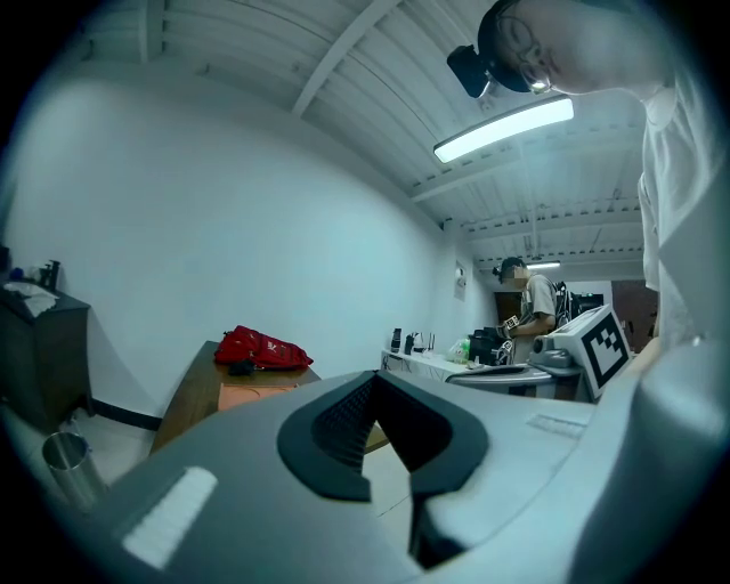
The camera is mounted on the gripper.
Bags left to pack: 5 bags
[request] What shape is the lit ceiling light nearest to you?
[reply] Long and narrow, like a bar
[request] Which is closest to the camera between the box at pixel (x=245, y=396) and the spot at pixel (x=329, y=273)?
[reply] the box at pixel (x=245, y=396)
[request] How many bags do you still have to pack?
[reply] 5 bags
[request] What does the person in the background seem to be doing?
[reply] Handling some equipment
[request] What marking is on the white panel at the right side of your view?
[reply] It has a black square with a white blocky pattern, like a fiducial marker.
